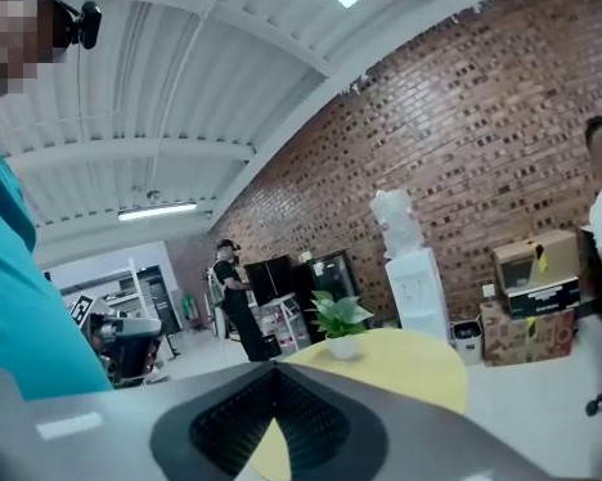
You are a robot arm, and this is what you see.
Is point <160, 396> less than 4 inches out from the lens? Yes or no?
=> Yes
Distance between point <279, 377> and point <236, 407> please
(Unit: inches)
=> 1.3 inches
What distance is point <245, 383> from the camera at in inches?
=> 2.8 inches
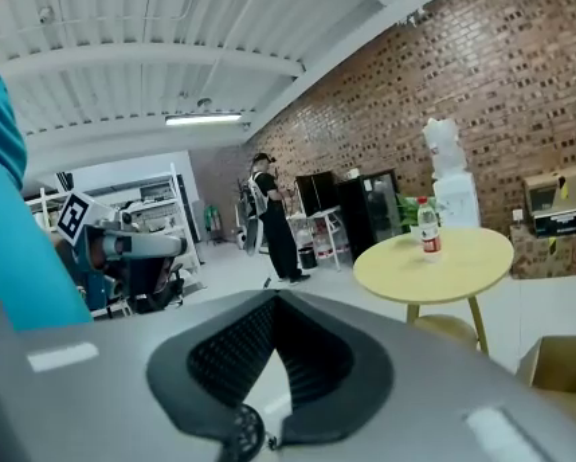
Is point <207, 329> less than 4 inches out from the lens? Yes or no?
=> Yes
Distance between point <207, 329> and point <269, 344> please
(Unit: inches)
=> 2.0 inches
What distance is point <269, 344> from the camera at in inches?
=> 4.4 inches
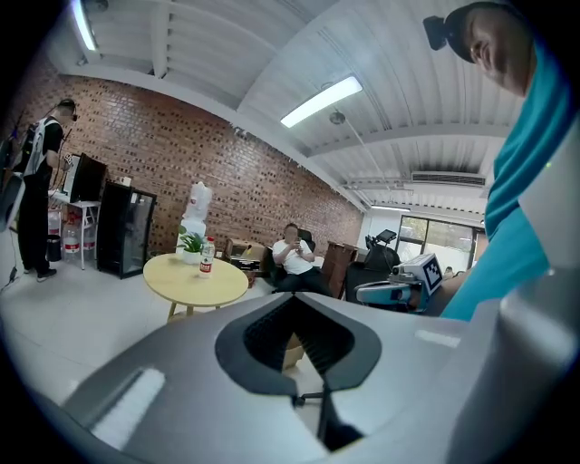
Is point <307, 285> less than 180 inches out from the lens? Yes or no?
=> Yes
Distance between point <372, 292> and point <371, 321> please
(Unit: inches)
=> 6.9 inches
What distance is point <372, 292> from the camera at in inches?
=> 7.7 inches
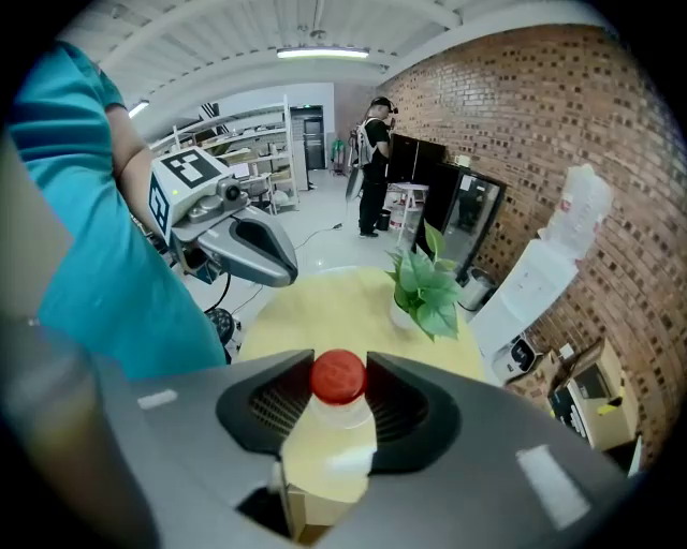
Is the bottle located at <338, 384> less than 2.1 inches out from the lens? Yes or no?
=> No
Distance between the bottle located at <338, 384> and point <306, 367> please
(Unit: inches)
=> 0.9 inches
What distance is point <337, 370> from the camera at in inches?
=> 3.5 inches
